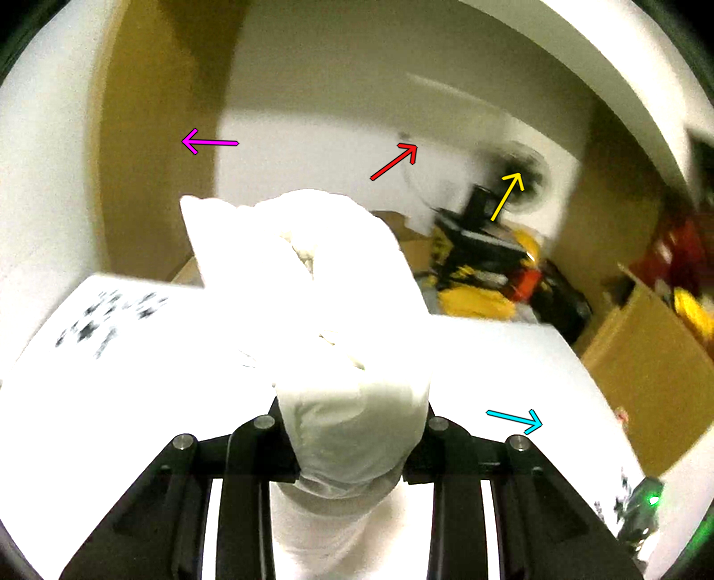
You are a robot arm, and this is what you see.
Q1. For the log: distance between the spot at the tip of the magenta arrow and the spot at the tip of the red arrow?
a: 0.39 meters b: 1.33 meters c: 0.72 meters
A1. b

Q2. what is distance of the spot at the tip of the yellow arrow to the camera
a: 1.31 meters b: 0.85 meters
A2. a

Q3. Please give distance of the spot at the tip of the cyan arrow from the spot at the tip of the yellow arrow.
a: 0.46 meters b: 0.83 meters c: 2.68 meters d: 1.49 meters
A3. d

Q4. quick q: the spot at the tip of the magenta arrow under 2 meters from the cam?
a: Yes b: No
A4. a

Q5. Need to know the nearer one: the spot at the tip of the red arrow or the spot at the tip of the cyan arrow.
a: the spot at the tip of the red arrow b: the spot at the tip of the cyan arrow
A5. b

